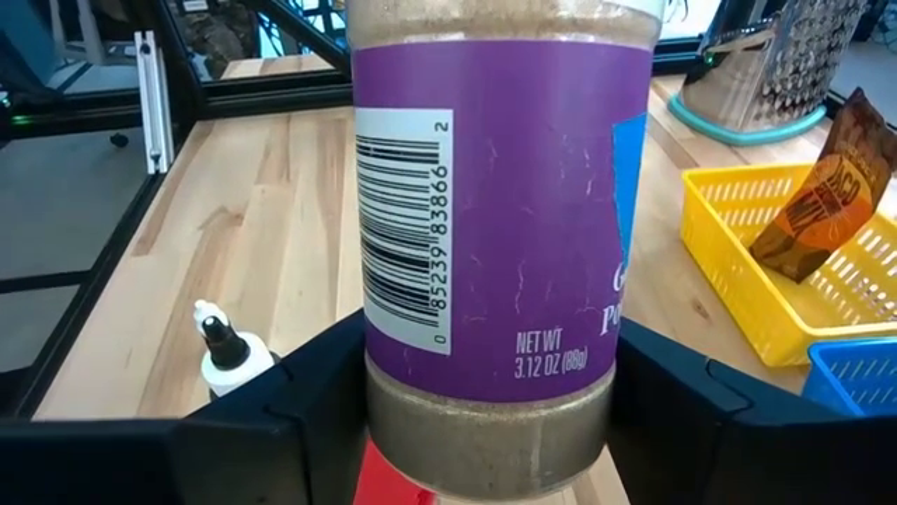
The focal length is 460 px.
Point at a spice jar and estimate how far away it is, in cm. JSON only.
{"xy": [489, 211], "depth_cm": 6.1}
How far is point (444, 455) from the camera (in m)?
0.07
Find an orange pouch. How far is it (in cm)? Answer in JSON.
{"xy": [827, 190], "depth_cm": 30.2}
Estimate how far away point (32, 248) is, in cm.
155.2
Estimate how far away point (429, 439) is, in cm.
7.2
